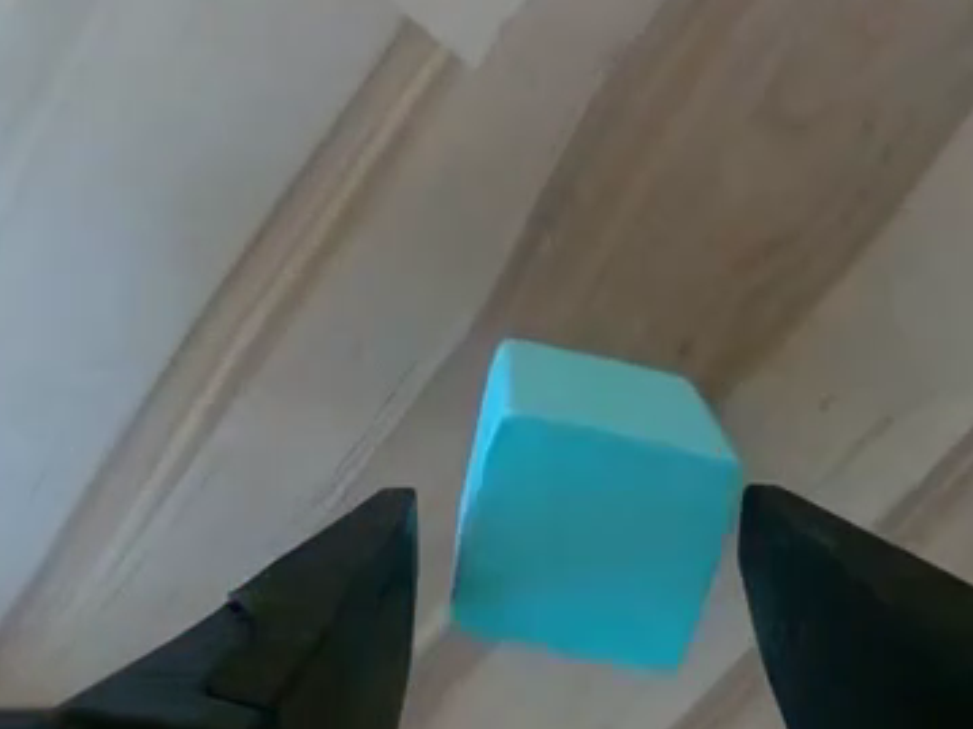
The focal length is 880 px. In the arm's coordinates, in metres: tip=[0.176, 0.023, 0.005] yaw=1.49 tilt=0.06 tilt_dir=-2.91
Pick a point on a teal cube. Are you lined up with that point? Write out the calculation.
Teal cube: pixel (592, 508)
Going straight down, the gripper lands at: (590, 531)
Error right in the picture: about -0.001 m
Error up in the picture: about 0.008 m
Picture right, in the arm's axes = (cos(yaw), sin(yaw)) = (cos(1.49), sin(1.49)) = (0.081, 0.997)
Picture up, in the arm's axes = (-sin(yaw), cos(yaw)) = (-0.997, 0.081)
Move = error right * picture right + error up * picture up = -0.001 * (0.081, 0.997) + 0.008 * (-0.997, 0.081) = (-0.008, 0.000) m
New position = tip + move = (0.176, 0.023) + (-0.008, 0.000) = (0.168, 0.023) m
Distance to move = sqrt((-0.008)^2 + 0.000^2) = 0.008 m
Lined up (within 0.02 m)? 0.008 < 0.02, so yes
